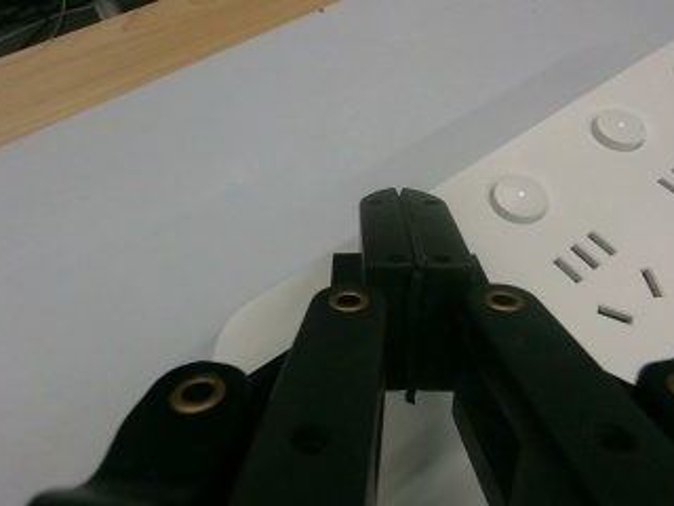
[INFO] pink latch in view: Nope.
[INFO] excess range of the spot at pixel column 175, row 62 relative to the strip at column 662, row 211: 14 cm.
